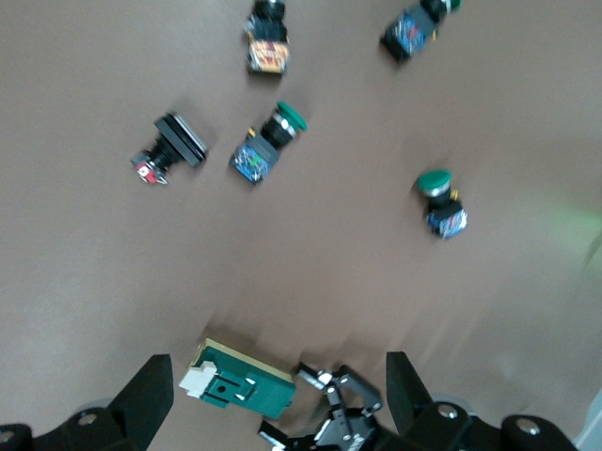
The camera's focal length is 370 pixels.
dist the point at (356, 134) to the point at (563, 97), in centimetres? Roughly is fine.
around 29 cm

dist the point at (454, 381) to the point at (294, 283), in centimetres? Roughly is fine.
around 30 cm

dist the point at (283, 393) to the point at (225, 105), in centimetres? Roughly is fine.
around 32 cm

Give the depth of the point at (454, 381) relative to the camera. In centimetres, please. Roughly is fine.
around 53 cm

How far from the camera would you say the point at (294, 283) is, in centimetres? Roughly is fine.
around 42 cm

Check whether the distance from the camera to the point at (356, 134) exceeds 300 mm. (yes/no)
yes

